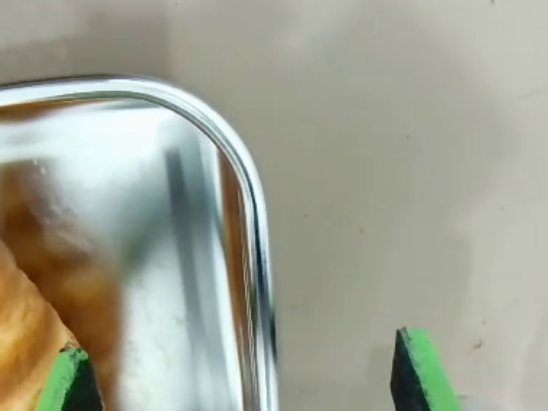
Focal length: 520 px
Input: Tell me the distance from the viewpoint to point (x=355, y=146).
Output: 16.0 cm
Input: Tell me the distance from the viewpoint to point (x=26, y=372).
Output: 13.6 cm
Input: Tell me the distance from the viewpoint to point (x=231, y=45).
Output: 14.8 cm
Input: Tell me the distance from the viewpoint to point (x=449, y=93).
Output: 15.4 cm
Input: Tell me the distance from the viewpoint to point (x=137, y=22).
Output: 14.4 cm
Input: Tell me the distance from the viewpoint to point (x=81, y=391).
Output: 11.7 cm
